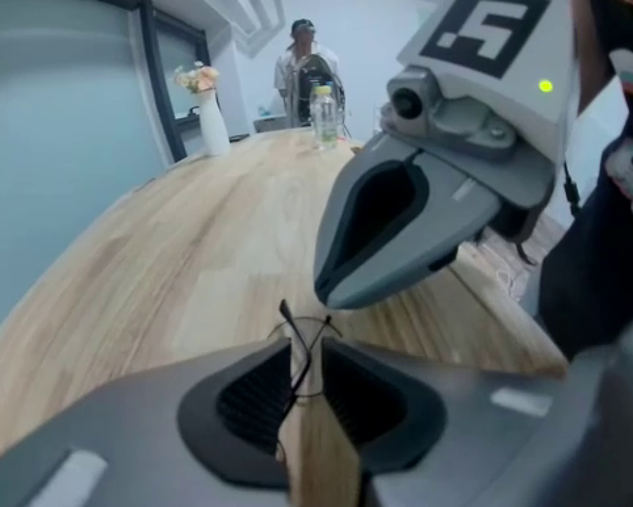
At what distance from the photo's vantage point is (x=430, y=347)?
0.138 meters

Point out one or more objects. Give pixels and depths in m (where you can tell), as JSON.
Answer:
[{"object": "table", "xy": [188, 269], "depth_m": 0.224}, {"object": "glasses", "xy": [301, 348]}, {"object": "white vase", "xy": [209, 125], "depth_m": 0.605}, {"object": "bottle", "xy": [325, 117], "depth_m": 0.510}]

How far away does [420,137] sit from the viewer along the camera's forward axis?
93 millimetres

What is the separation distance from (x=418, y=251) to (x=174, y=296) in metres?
0.235

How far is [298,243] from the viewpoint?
0.800ft

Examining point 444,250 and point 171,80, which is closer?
point 444,250

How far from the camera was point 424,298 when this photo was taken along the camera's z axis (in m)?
0.169

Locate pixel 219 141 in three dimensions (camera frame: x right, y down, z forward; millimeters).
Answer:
(-371, -434, 656)

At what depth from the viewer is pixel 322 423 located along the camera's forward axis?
0.102 meters

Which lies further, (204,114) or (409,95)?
(204,114)

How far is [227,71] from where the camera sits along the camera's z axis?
1482 millimetres

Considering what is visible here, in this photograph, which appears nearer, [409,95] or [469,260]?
[409,95]

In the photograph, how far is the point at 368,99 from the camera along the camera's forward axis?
8.614 ft

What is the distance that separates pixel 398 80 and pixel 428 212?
0.233 feet

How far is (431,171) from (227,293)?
19.8 centimetres

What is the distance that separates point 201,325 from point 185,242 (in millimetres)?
169

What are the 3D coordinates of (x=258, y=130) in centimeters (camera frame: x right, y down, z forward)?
(-79.5, -168.9, 239.5)

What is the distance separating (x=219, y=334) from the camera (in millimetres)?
155
